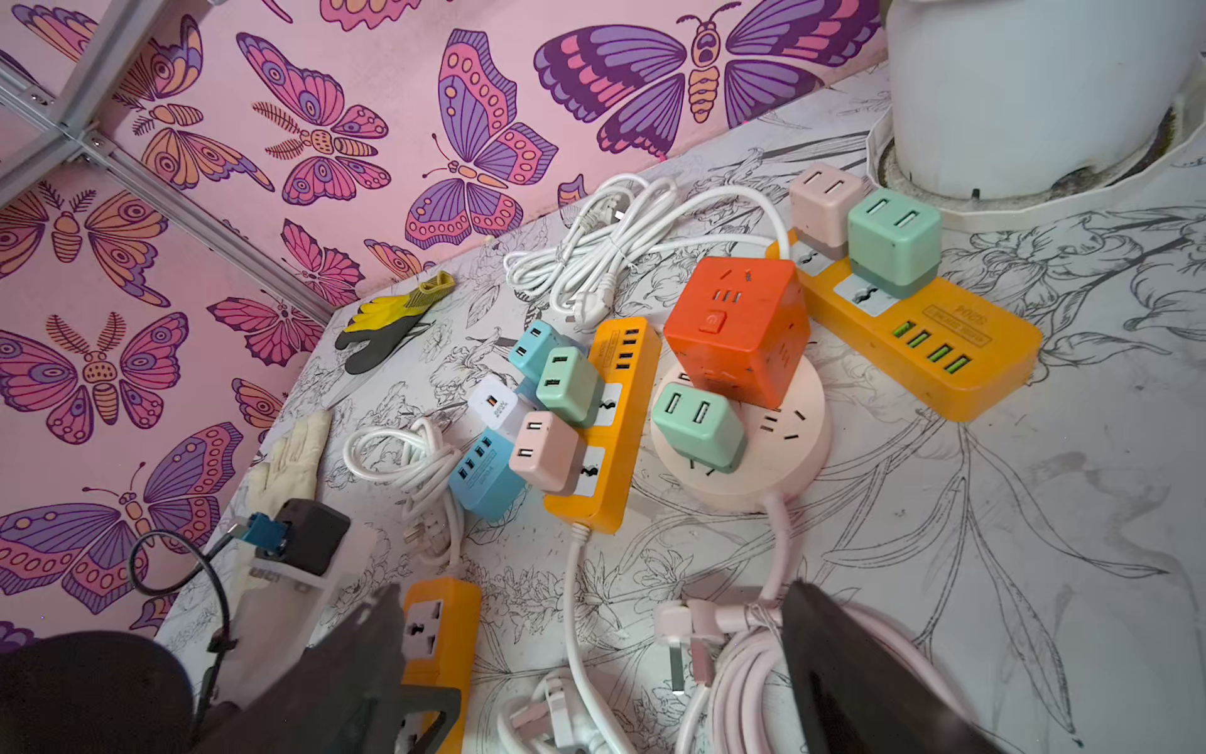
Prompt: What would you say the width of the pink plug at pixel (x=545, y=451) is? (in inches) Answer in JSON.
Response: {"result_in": 2.0}

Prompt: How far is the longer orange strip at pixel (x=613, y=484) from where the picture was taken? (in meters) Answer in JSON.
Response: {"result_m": 0.293}

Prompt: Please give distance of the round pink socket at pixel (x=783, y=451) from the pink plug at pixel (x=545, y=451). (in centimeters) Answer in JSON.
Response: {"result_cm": 14.2}

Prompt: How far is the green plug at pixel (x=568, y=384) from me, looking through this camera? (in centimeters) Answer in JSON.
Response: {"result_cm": 29.2}

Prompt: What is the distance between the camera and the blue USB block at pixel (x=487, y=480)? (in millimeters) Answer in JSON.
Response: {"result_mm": 344}

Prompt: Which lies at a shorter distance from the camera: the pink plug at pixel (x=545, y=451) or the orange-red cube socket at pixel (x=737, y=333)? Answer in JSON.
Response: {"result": "orange-red cube socket"}

